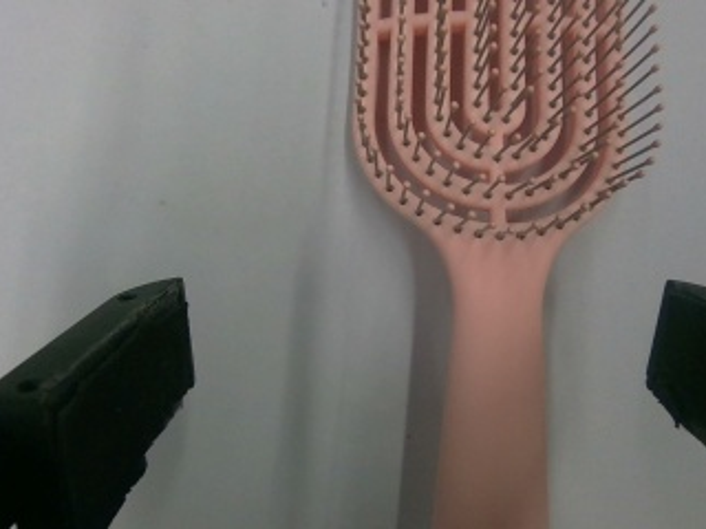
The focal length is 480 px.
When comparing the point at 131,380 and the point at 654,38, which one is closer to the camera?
the point at 131,380

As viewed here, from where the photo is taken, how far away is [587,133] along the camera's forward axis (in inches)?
4.57

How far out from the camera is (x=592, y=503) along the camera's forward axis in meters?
0.122

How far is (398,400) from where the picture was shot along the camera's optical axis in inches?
5.09

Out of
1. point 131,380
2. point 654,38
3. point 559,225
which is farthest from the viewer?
point 654,38

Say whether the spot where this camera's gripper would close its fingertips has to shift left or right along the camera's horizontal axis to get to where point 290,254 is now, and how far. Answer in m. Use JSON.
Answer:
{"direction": "left", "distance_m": 0.033}

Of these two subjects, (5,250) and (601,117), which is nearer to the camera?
(601,117)

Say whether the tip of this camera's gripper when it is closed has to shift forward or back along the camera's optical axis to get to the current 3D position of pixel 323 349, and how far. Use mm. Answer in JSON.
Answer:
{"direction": "forward", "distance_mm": 20}

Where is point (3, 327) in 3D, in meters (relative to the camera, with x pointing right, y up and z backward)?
(-0.101, -0.018, -0.142)

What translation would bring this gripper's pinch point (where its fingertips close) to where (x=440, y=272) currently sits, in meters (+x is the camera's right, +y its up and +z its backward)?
(0.009, 0.005, -0.018)

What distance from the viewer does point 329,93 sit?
137 mm

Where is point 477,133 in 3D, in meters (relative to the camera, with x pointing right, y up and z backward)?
(0.031, 0.032, -0.117)

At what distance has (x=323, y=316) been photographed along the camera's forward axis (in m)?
0.133

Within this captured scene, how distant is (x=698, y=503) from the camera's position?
11.9 cm

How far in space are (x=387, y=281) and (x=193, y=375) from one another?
2.32 inches

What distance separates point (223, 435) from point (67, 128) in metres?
0.100

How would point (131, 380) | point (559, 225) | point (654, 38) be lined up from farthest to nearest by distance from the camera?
1. point (654, 38)
2. point (559, 225)
3. point (131, 380)

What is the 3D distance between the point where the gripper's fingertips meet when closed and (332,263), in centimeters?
3.1

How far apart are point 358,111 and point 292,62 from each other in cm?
2.9

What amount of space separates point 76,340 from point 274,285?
0.069m

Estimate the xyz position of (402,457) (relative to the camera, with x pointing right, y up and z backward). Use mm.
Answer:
(13, -52, -128)

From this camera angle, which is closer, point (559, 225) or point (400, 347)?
point (559, 225)

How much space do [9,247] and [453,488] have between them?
0.456ft

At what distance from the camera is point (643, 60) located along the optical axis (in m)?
0.116

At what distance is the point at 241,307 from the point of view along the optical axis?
0.136 metres

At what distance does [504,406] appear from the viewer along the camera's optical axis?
9.9cm

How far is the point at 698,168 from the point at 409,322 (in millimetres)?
90
